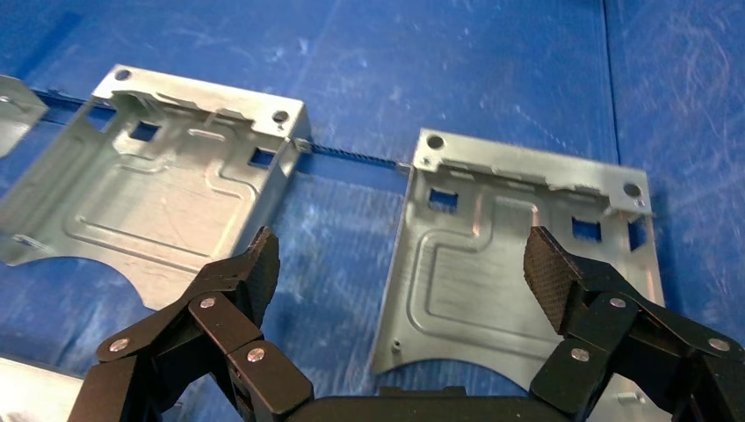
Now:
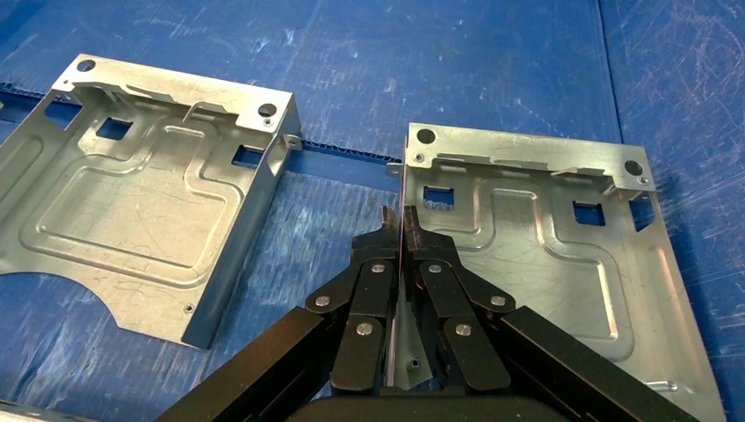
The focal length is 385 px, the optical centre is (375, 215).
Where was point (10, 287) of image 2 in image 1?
[55, 269]
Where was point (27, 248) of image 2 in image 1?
[69, 235]
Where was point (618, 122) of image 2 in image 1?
[615, 129]
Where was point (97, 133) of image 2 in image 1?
[130, 134]
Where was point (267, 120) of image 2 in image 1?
[280, 126]
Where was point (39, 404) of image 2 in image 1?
[79, 370]
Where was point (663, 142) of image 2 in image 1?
[654, 149]
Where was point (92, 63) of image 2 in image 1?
[128, 73]
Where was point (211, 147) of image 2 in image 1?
[229, 149]
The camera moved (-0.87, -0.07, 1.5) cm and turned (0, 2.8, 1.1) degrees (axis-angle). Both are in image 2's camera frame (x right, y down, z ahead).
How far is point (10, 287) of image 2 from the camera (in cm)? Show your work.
Same point in image 1: (55, 269)
Lens distortion: small
Without the rotation = (55, 269) rotated by (0, -2.8, -1.1) degrees = (23, 278)
Disparity in x = 23 - 10 = 13 px
Pixels from centre = 23 - 375 = -352 px
Depth = (focal length · move right - pixels from centre · move ahead) / disparity = (385 · (-0.87) - (-352) · 1.5) / 13 = (-334.95 - (-528)) / 13 = 193.05 / 13 = 14.9 cm
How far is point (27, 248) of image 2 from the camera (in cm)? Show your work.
Same point in image 1: (69, 235)
Lens distortion: small
Without the rotation = (69, 235) rotated by (0, -2.8, -1.1) degrees = (38, 242)
Disparity in x = 38 - 27 = 11 px
Pixels from centre = 38 - 375 = -337 px
Depth = (focal length · move right - pixels from centre · move ahead) / disparity = (385 · (-0.87) - (-337) · 1.5) / 11 = (-334.95 - (-505.5)) / 11 = 170.55 / 11 = 15.5 cm
